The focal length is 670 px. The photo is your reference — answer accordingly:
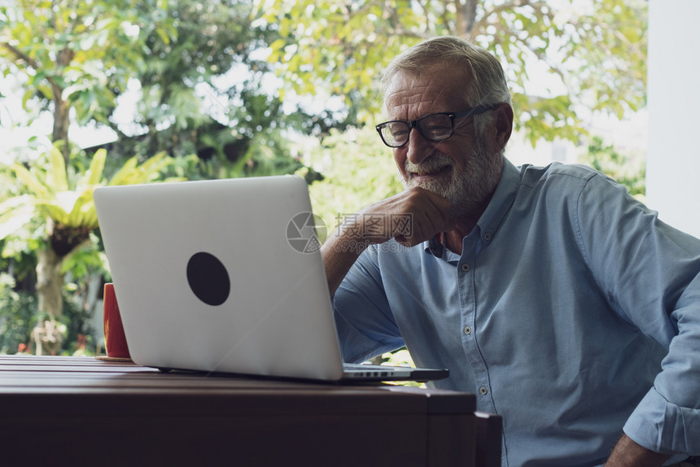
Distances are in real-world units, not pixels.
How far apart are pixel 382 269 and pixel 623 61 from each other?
12.7 feet

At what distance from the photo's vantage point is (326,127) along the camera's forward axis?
7809 millimetres

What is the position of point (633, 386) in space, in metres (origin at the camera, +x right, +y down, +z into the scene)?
(0.50, 0.27, 1.18)

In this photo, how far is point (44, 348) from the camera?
495cm

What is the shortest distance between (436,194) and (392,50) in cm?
275

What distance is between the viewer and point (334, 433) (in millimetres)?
575

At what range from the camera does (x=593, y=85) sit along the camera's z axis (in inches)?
176

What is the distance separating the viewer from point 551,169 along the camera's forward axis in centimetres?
130

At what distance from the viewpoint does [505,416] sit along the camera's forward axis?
1198 millimetres

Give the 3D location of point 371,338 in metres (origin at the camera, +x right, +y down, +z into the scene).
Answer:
(0.05, 0.23, 1.45)

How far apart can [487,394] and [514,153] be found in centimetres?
634

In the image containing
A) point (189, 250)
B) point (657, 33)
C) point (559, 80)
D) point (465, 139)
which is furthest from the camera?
point (559, 80)

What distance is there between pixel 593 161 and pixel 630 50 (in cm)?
277

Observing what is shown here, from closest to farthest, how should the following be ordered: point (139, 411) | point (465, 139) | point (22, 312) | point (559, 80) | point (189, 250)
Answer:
point (139, 411) → point (189, 250) → point (465, 139) → point (559, 80) → point (22, 312)

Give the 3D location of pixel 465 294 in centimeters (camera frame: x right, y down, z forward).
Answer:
(22, 11, 128)

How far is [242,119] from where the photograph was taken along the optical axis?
7.55 m

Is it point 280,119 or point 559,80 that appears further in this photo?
point 280,119

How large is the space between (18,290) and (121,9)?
3295 mm

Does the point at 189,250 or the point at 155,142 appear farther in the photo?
the point at 155,142

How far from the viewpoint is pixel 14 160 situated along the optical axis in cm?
546

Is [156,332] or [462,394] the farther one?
[156,332]

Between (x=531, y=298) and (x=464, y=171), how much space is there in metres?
0.30

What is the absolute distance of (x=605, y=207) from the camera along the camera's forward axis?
1146mm
